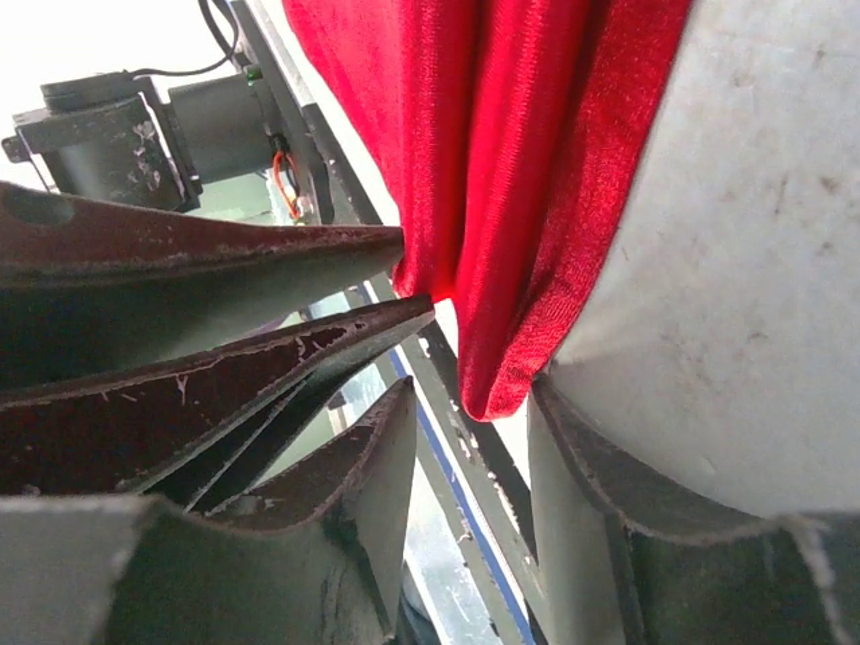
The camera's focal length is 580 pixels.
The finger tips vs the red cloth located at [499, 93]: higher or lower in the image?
The finger tips are lower in the image.
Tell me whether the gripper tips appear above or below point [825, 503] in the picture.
In the picture, the gripper tips are above point [825, 503].
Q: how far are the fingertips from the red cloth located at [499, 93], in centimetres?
Something like 7.8 cm.
